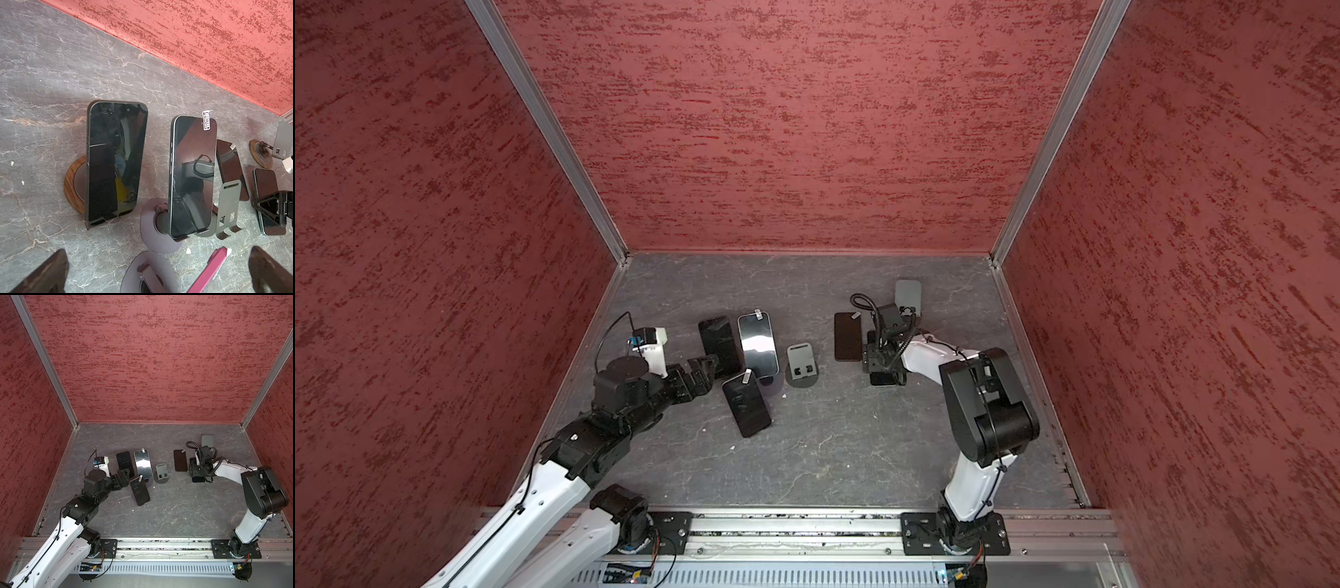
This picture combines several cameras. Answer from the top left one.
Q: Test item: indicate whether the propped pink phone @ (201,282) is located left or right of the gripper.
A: It's right for the propped pink phone @ (201,282).
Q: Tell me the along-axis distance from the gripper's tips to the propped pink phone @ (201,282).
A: 2.4 centimetres forward.
